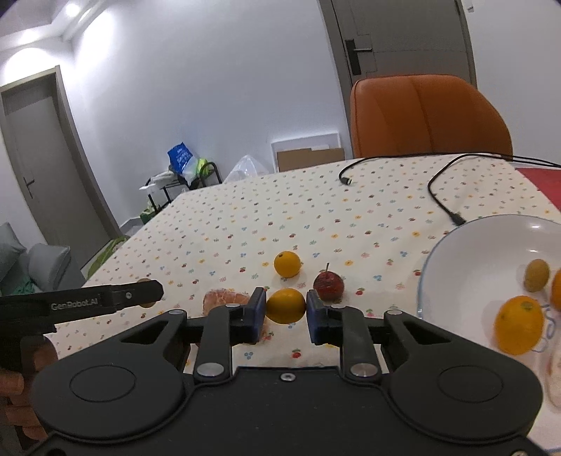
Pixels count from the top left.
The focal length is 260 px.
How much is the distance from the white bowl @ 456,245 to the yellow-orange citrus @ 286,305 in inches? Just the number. 5.9
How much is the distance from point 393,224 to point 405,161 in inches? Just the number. 8.2
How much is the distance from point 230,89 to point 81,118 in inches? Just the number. 66.0
